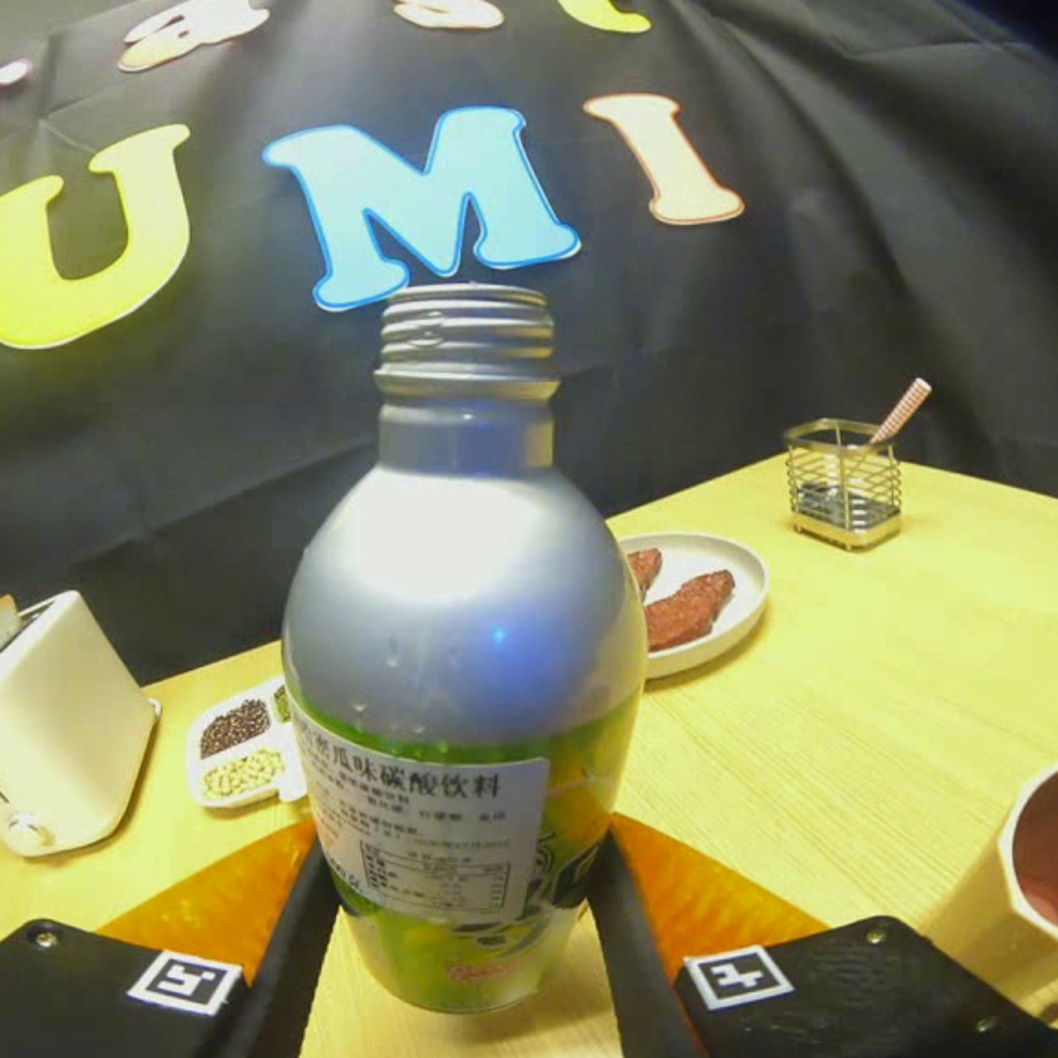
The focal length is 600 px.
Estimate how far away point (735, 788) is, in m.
0.260
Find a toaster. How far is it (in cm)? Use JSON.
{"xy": [37, 744], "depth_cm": 29.3}
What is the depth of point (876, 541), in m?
0.433
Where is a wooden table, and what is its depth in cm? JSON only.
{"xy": [887, 709], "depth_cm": 26.6}
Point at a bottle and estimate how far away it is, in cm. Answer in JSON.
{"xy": [463, 673], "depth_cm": 7.6}
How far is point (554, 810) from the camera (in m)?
0.089
